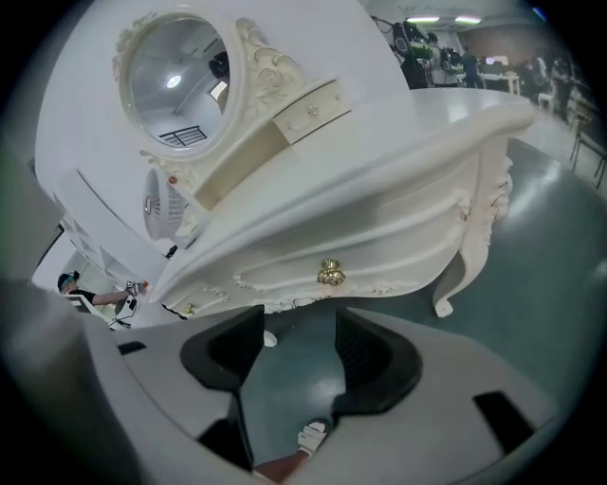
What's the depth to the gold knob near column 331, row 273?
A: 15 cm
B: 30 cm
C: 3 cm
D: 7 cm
A
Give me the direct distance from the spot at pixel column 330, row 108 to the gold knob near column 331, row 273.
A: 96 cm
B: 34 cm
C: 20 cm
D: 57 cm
B
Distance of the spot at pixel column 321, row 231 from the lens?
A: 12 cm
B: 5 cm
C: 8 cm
A
